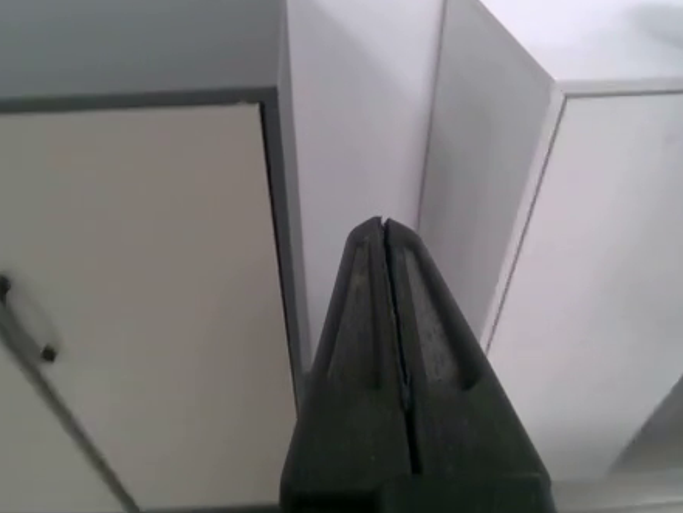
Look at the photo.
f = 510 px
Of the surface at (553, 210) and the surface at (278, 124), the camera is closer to the surface at (278, 124).
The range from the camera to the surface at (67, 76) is 35.8 cm.
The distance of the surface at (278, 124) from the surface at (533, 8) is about 27.2 cm.
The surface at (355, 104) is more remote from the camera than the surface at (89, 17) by 18.4 cm.
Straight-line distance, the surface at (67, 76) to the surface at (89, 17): 13.0 cm.
